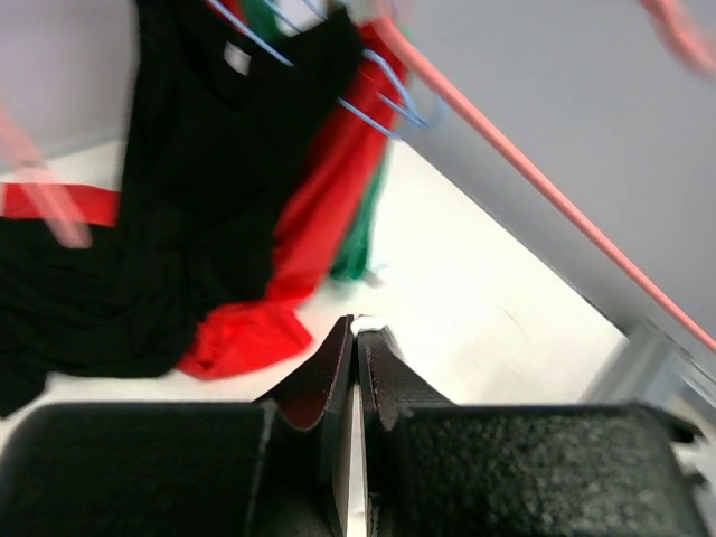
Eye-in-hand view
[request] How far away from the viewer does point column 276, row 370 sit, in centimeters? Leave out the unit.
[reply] 50.2
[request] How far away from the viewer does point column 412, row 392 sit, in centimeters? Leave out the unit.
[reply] 8.4
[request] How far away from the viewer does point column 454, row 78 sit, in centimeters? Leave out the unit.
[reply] 74.1
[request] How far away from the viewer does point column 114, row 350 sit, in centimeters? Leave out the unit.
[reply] 44.5
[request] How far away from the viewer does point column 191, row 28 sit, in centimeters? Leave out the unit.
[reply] 40.5
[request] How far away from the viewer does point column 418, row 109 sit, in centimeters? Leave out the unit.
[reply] 82.1
